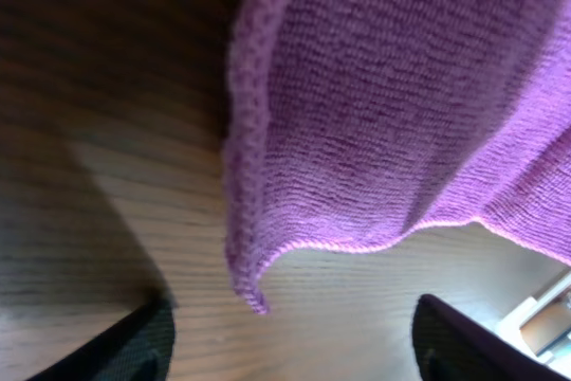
### Could you tell me how far to the left or right the cloth seen at (427,110) is from the fingers?
The off-center distance of the cloth seen at (427,110) from the gripper centerline is 3.5 cm right.

### What's the approach-axis offset to the cloth seen at (427,110) from the fingertips?
The gripper's remaining advance to be level with the cloth seen at (427,110) is 1.1 cm.

